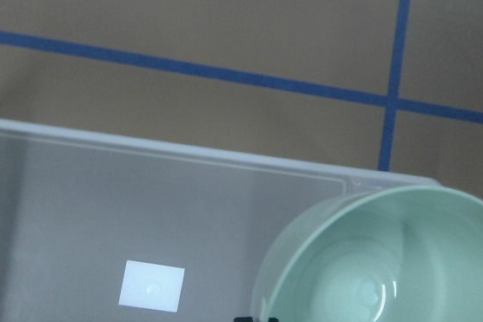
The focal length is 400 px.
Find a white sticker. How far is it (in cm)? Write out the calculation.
Position in the image: (150, 287)
Edges: (121, 282), (180, 291)
Apparent size = √((180 − 121)² + (291 − 282)²) = 60 px
Physical size ≈ 4.6 cm
Distance from the camera = focal length × physical size ÷ apparent size = 400 × 4.6 ÷ 60 = 30.7 cm
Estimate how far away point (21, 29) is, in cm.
30.1
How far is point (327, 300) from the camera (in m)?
0.214
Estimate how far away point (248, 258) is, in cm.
32.5
